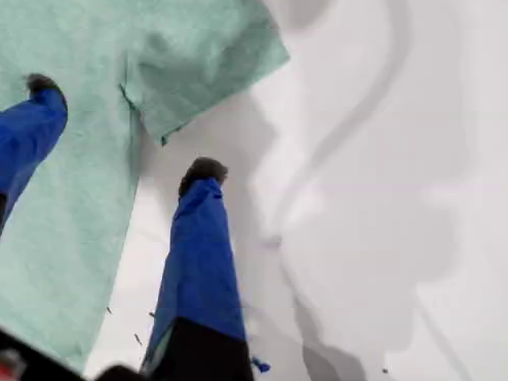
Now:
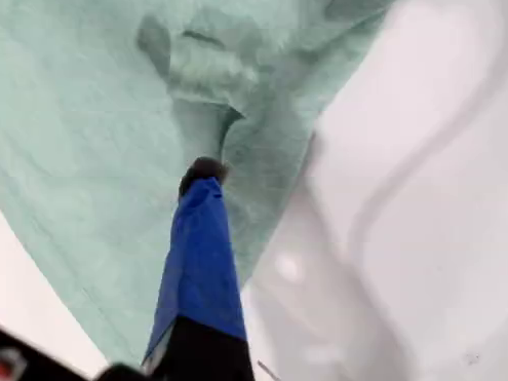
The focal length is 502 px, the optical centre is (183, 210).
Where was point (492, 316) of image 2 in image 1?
[303, 183]
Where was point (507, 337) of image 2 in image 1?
[321, 195]
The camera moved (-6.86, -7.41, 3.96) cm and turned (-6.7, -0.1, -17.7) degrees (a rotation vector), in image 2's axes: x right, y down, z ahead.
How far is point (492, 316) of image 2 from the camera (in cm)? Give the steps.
Match in image 1: (303, 183)
Lens distortion: small
Corrected for the turn = (303, 183) rotated by (6.7, 0.1, 17.7) degrees = (317, 163)
Shift in x = 317 - 492 = -175 px
Pixels from centre = 317 - 183 = 134 px
Depth = (focal length * move right - pixels from centre * move ahead) / shift = (502 * (-6.86) - 134 * 3.96) / (-175) = (-3443.72 - 530.64) / (-175) = -3974.36 / (-175) = 22.7 cm
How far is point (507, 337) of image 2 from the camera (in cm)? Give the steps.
Match in image 1: (321, 195)
Lens distortion: small
Corrected for the turn = (321, 195) rotated by (6.7, 0.1, 17.7) degrees = (330, 180)
Shift in x = 330 - 507 = -177 px
Pixels from centre = 330 - 183 = 147 px
Depth = (focal length * move right - pixels from centre * move ahead) / shift = (502 * (-6.86) - 147 * 3.96) / (-177) = (-3443.72 - 582.12) / (-177) = -4025.84 / (-177) = 22.7 cm
